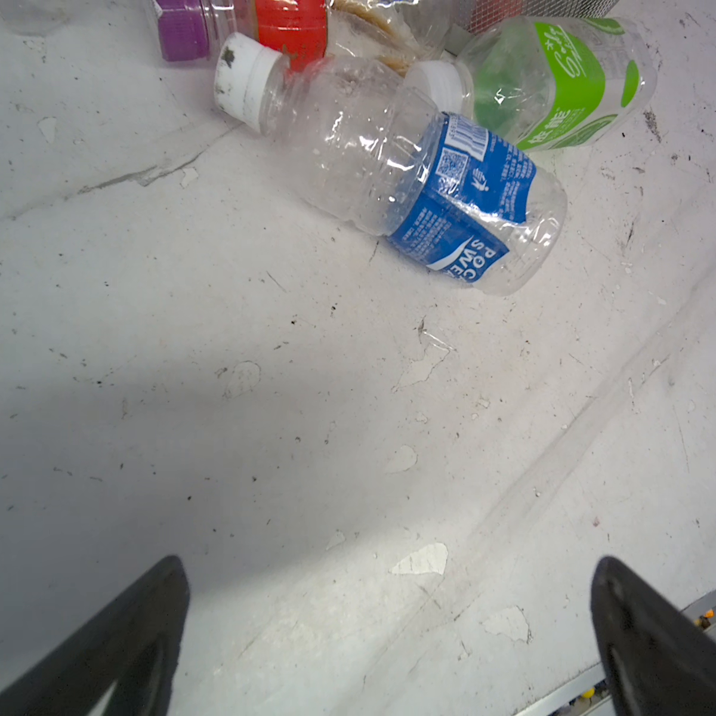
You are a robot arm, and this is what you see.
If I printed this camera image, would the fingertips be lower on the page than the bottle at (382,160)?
yes
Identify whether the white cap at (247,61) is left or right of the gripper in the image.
left
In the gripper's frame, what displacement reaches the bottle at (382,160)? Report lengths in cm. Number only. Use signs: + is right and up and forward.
-0.2, 7.9, 12.2
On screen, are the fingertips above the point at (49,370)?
no
